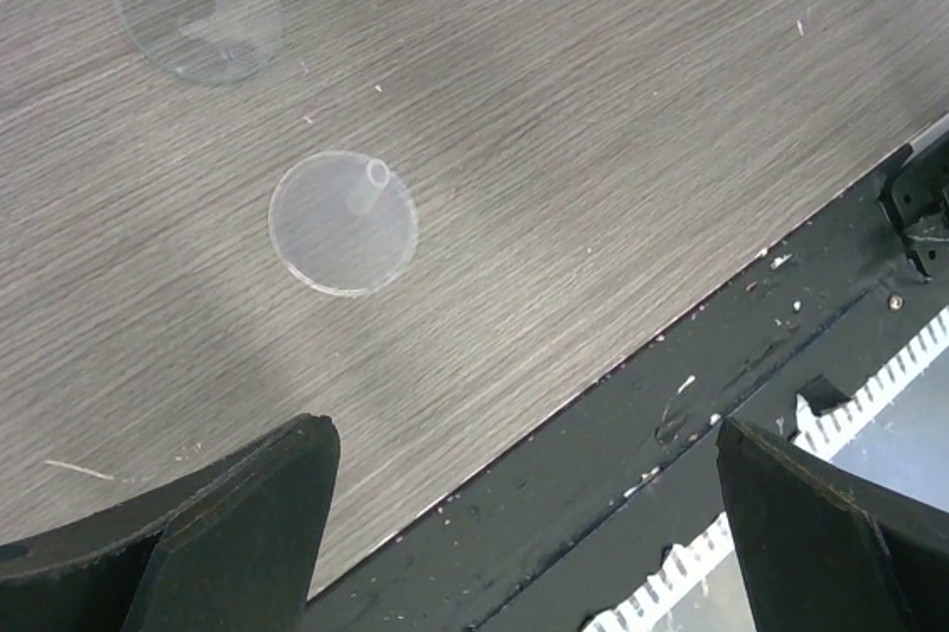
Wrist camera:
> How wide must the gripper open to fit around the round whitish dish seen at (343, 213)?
That'd be about 6.3 cm.
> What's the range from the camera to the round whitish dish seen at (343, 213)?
Looks like 29.1 cm.
